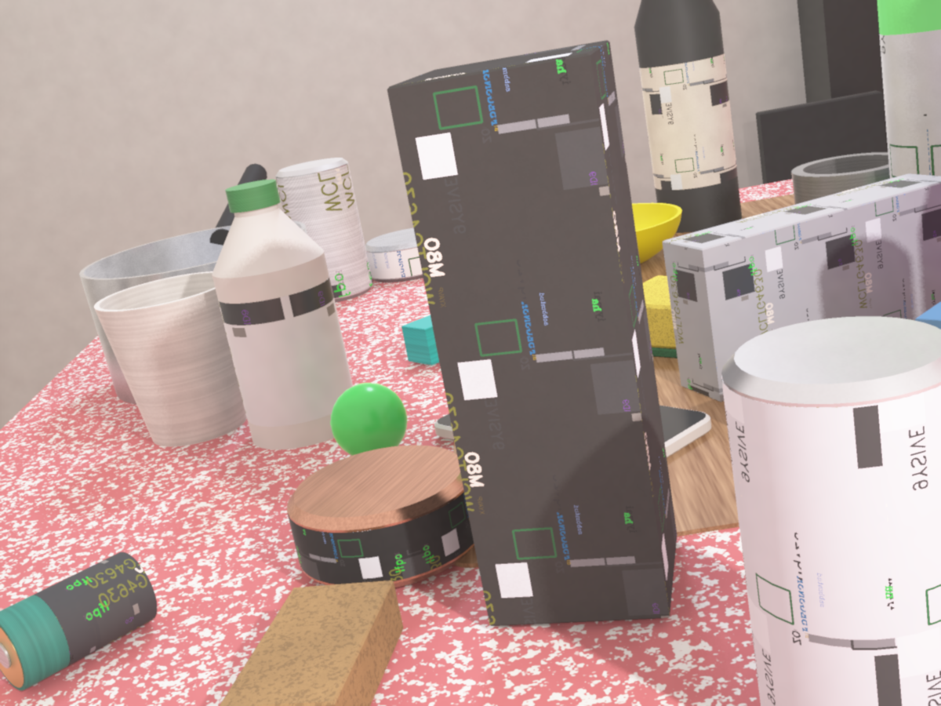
What's the camera depth reading for the box at (803,270)? Tell me briefly. -> Roughly 639 millimeters from the viewpoint.
The surface at (130,348) to the box at (803,270), how far? Tell me briefly. -> About 400 millimeters apart.
Find the distance between the surface at (744,648) and the battery at (74,619). Tell me briefly. -> Best guess: 266 millimeters.
